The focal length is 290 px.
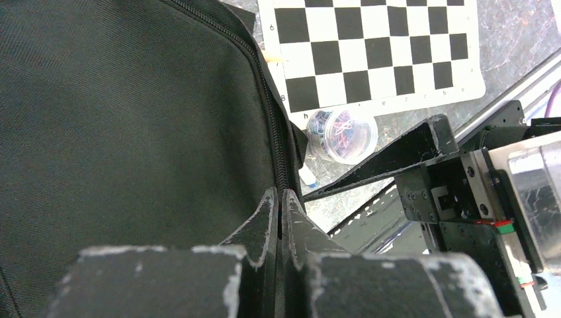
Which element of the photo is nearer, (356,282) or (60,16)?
(356,282)

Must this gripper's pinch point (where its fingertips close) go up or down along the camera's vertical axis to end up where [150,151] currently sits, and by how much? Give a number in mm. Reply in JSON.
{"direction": "up", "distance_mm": 25}

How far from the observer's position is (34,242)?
0.171 m

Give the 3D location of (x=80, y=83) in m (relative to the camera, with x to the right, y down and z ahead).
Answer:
(-0.131, -0.049, 0.181)

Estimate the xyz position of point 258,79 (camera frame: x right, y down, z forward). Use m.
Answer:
(-0.017, -0.053, 0.190)

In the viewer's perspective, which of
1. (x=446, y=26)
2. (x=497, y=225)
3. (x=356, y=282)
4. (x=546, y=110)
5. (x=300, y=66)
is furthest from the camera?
(x=546, y=110)

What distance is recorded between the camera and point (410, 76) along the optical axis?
1.231 ft

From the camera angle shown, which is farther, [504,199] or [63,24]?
[63,24]

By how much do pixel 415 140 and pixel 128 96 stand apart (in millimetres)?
185

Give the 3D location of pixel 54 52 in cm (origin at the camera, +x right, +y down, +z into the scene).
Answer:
(-14.2, -6.6, 17.4)

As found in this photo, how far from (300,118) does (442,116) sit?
185 millimetres

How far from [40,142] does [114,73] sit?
6.1 cm

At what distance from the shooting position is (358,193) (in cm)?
35.8

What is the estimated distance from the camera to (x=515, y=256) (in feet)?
0.429

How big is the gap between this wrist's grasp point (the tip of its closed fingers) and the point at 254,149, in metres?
0.064

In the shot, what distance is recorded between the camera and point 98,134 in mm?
186

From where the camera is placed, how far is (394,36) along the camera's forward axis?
0.361 meters

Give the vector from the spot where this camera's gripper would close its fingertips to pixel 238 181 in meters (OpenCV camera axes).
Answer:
(-0.034, -0.002, 0.072)

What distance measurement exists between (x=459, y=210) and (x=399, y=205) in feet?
0.724

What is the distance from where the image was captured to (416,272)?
0.032 meters

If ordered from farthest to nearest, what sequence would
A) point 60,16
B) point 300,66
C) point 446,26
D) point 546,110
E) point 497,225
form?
point 546,110
point 446,26
point 300,66
point 60,16
point 497,225

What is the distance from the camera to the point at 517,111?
17.92 inches

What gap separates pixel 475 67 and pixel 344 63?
0.234 meters

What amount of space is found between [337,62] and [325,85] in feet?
0.107

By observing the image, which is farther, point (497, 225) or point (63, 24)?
point (63, 24)

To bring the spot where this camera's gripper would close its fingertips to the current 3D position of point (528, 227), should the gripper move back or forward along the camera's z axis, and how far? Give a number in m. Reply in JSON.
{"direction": "back", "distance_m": 0.020}

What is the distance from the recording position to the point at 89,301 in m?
0.030
